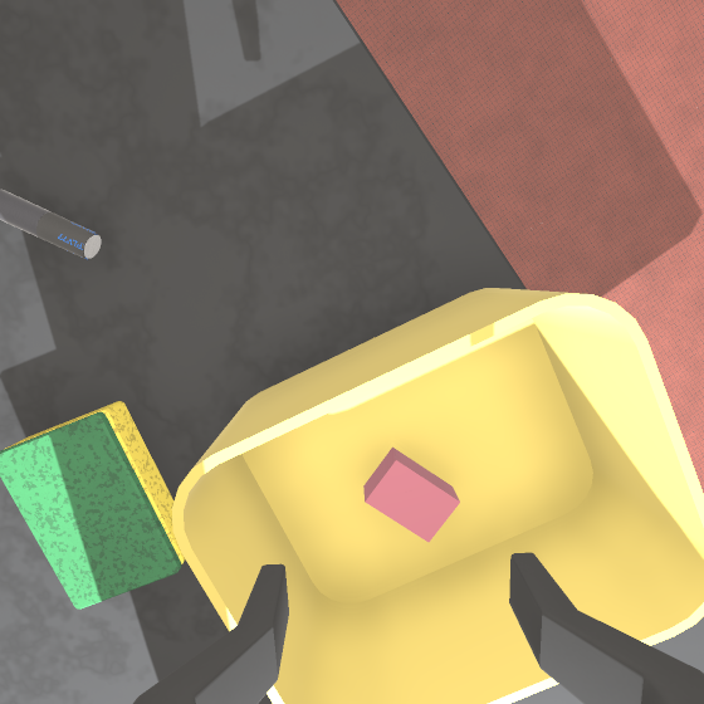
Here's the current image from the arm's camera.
Prompt: What is the battery's position relative to the fingertips, in the tool frame?
[1] right: 16.0 centimeters, down: 10.8 centimeters and forward: 11.2 centimeters [2] right: 16.0 centimeters, up: 10.8 centimeters and forward: 11.2 centimeters [3] left: 16.0 centimeters, up: 10.8 centimeters and forward: 11.2 centimeters [4] left: 16.0 centimeters, down: 10.8 centimeters and forward: 11.2 centimeters
Response: 3

Prompt: Is 40 centimeters more than the distance from the fingertips to the sponge at (94,504)?
[1] No [2] Yes
Response: 2

Prompt: Looking at the gripper, is the surface at (250,154) off to its left or its right?
[1] right [2] left
Response: 2

Prompt: What is the up/down distance the TCP must travel in the tool frame to align with the surface at (211,311)?
[1] down: 6.5 centimeters [2] up: 6.5 centimeters
Response: 2

Prompt: If the gripper were to line up with the bin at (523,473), would it shift left or right?
[1] left [2] right
Response: 2

